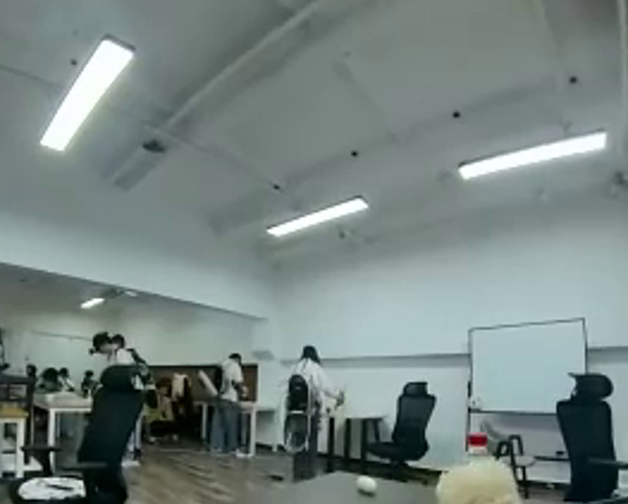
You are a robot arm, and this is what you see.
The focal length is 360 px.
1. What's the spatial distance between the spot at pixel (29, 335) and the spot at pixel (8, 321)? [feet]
1.3 ft
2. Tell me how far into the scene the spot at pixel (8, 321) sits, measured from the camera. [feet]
12.6 ft
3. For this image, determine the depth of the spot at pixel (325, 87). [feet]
10.3 ft
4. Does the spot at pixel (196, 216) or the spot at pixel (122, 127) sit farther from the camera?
the spot at pixel (196, 216)
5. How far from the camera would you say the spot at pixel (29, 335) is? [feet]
13.3 ft
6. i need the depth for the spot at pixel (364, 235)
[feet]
17.0 ft
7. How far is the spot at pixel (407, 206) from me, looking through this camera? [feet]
15.5 ft
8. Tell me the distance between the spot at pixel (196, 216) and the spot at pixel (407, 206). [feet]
9.0 ft
